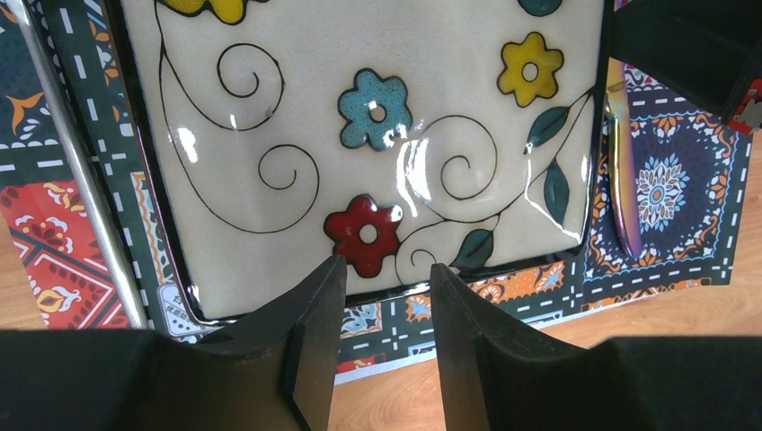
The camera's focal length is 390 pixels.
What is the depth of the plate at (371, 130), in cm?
18.4
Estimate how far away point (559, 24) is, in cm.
18.4
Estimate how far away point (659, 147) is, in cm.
23.7
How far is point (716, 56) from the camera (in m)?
0.152
